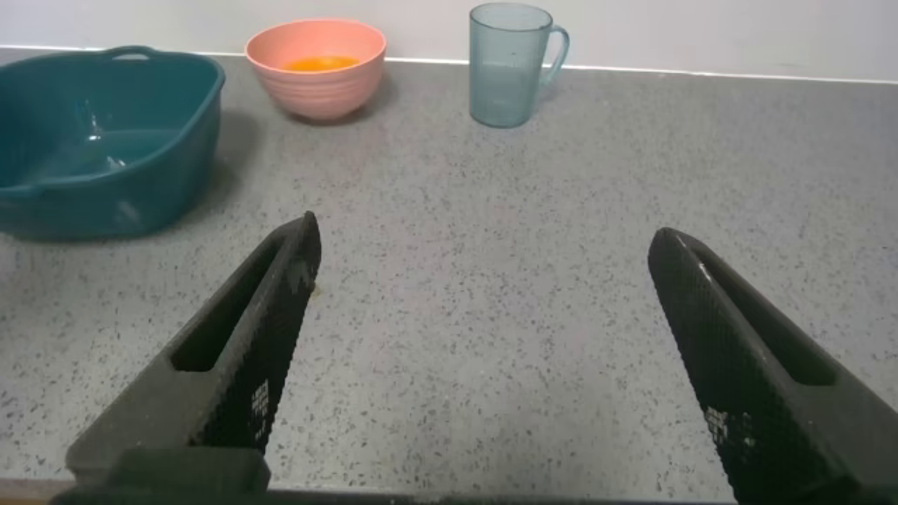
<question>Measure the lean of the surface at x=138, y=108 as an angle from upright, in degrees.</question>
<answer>23 deg.</answer>
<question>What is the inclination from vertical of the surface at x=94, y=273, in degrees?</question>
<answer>90 deg.</answer>
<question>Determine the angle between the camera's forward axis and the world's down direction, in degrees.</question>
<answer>45 deg.</answer>
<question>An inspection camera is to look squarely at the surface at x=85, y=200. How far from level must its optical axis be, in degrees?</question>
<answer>22 deg.</answer>
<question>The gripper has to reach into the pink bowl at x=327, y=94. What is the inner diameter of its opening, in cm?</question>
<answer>14.2 cm.</answer>
